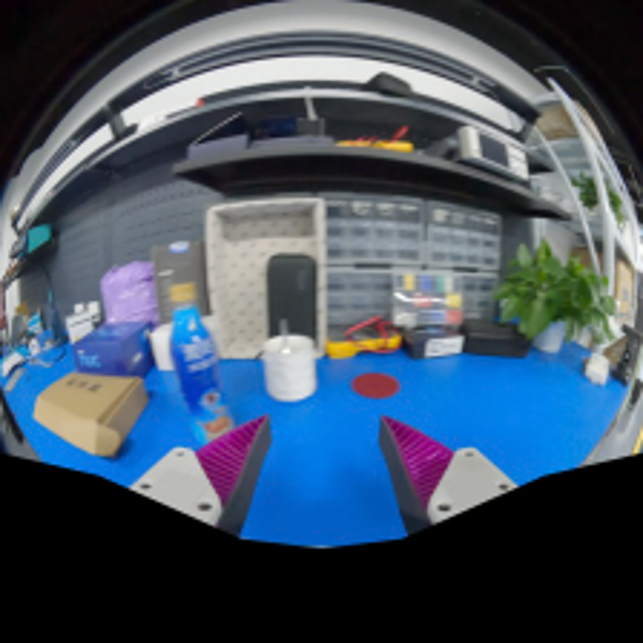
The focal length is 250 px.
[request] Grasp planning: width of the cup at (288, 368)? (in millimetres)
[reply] 84 millimetres or so.
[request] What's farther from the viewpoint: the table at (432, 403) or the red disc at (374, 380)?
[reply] The red disc is the farther one.
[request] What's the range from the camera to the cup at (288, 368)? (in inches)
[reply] About 15.2 inches.
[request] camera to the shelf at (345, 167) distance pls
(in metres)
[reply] 0.519 metres or so.
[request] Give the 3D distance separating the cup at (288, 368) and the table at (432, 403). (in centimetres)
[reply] It comes to 25.3 centimetres.
